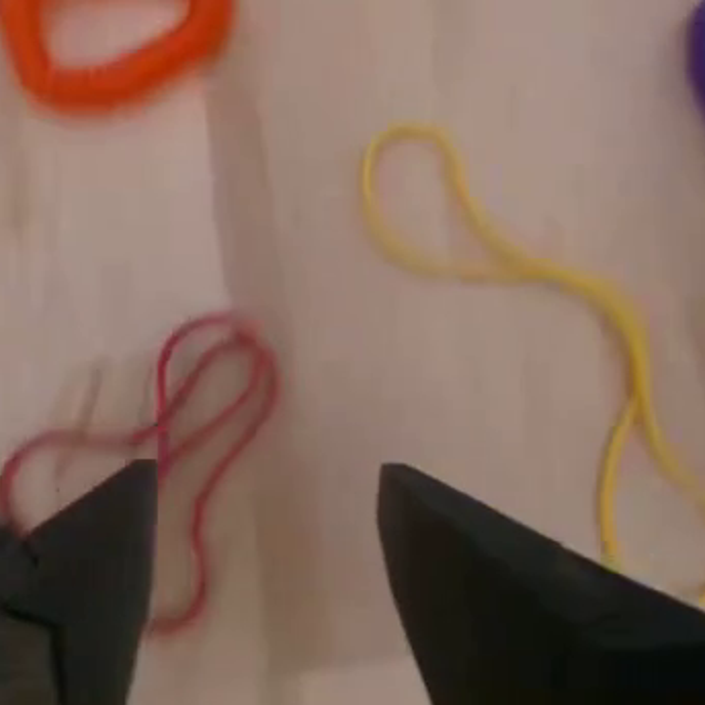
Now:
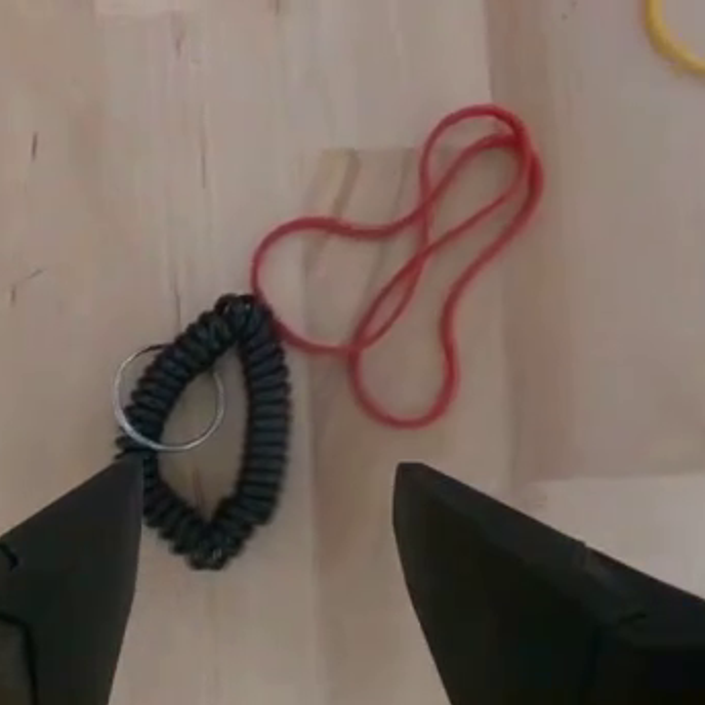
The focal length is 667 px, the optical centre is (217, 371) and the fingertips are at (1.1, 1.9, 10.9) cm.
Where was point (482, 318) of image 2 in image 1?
[233, 515]
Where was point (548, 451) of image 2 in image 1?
[302, 644]
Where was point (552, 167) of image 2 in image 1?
[289, 364]
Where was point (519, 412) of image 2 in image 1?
[273, 606]
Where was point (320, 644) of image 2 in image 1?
out of view
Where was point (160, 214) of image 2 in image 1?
out of view
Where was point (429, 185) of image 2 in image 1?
[167, 393]
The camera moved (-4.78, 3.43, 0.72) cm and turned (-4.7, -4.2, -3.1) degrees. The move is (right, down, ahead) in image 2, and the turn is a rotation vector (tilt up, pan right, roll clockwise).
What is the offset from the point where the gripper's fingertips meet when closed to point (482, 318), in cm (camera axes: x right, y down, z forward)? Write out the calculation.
Match in image 1: (233, 515)
Lens distortion: small
Without the rotation = (233, 515) rotated by (4.7, 4.2, 3.1) degrees = (275, 461)
Shift in x = 275 - 482 = -207 px
Pixels from centre = 275 - 217 = 58 px
Depth = (focal length * move right - pixels from centre * move ahead) / shift = (667 * (-4.78) - 58 * 0.72) / (-207) = (-3188.26 - 41.76) / (-207) = -3230.02 / (-207) = 15.6 cm
Right of the camera = (x - centre x) * depth / focal length = (482 - 217) * 15.6 / 667 = 6.2 cm
Down from the camera = (y - centre y) * depth / focal length = (318 - 371) * 15.6 / 667 = -1.2 cm
Offset = (right, down, depth) - fingertips = (6.2, -1.2, 15.6) - (1.1, 1.9, 10.9) = (5.1, -3.1, 4.7) cm
If I closed now, would that point be between the fingertips? no
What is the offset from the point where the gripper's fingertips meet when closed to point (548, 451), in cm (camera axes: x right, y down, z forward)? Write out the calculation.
Match in image 1: (302, 644)
Lens distortion: small
Without the rotation = (302, 644) rotated by (4.7, 4.2, 3.1) degrees = (336, 590)
Shift in x = 336 - 548 = -212 px
Pixels from centre = 336 - 217 = 119 px
Depth = (focal length * move right - pixels from centre * move ahead) / shift = (667 * (-4.78) - 119 * 0.72) / (-212) = (-3188.26 - 85.68) / (-212) = -3273.94 / (-212) = 15.4 cm
Right of the camera = (x - centre x) * depth / focal length = (548 - 217) * 15.4 / 667 = 7.6 cm
Down from the camera = (y - centre y) * depth / focal length = (451 - 371) * 15.4 / 667 = 1.8 cm
Offset = (right, down, depth) - fingertips = (7.6, 1.8, 15.4) - (1.1, 1.9, 10.9) = (6.5, -0.1, 4.5) cm
If I closed now, would that point be between the fingertips? no
